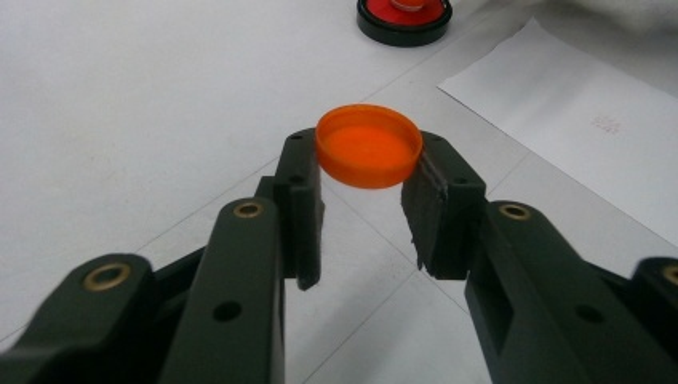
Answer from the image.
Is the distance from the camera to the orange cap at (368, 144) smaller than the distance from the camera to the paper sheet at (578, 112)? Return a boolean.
True
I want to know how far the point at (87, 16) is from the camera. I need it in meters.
About 0.263 m
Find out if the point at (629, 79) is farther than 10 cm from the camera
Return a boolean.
True
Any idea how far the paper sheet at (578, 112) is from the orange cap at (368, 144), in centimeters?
About 17.4 cm
